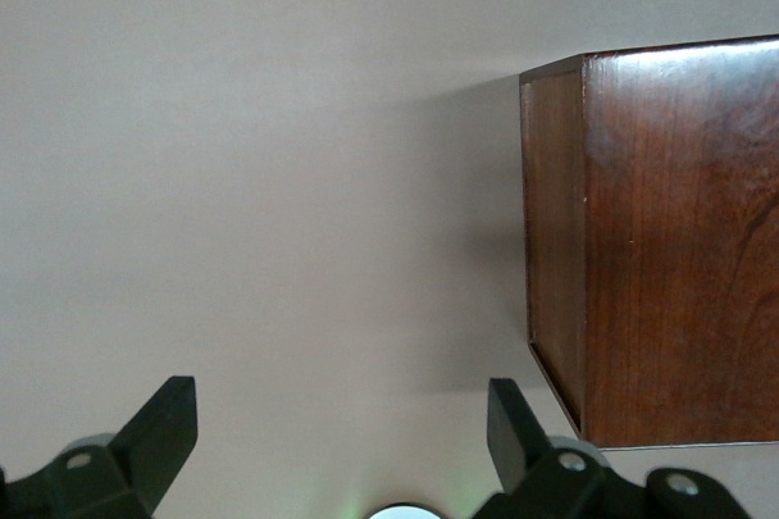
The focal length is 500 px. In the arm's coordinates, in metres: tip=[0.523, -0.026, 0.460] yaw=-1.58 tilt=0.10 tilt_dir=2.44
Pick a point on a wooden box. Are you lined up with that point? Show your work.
Wooden box: at (652, 144)
Where the gripper would land: (389, 204)
Gap right in the picture ~ 0.213 m
Gap up in the picture ~ 0.077 m
Picture right, in the arm's axes = (cos(yaw), sin(yaw)) = (cos(-1.58), sin(-1.58)) = (-0.009, -1.000)
Picture up, in the arm's axes = (-sin(yaw), cos(yaw)) = (1.000, -0.009)
Move = gap right * picture right + gap up * picture up = 0.213 * (-0.009, -1.000) + 0.077 * (1.000, -0.009) = (0.075, -0.214) m
New position = tip + move = (0.523, -0.026) + (0.075, -0.214) = (0.598, -0.240) m
Distance to move = sqrt(0.075**2 + (-0.214)**2) = 0.227 m
Lined up (within 0.02 m)? 0.227 >= 0.02, so no
